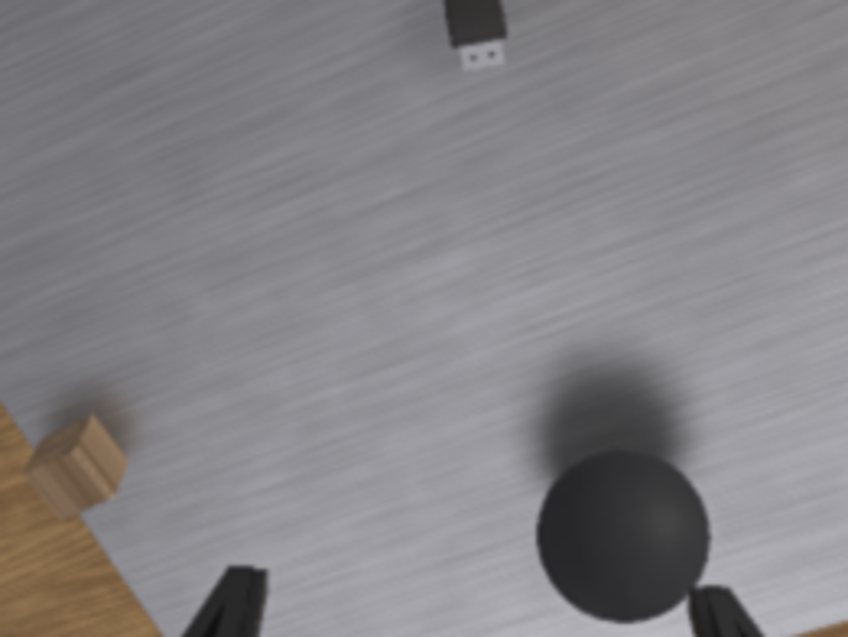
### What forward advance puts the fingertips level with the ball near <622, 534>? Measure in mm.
228 millimetres

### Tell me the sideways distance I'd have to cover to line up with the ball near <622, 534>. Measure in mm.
right by 58 millimetres

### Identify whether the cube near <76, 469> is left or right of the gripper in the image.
left

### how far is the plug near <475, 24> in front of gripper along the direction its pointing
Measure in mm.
277 millimetres

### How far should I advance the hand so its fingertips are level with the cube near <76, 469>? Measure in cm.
26.7 centimetres

